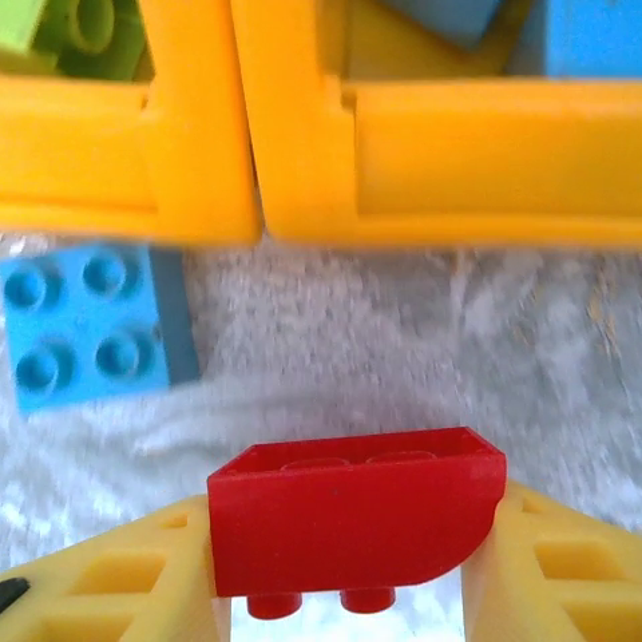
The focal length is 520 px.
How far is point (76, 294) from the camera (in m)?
0.102
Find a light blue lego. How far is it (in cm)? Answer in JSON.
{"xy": [83, 341], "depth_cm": 10.2}
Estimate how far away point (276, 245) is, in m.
0.121
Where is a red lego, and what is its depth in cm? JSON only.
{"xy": [355, 522], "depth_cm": 8.0}
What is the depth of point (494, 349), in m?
0.117
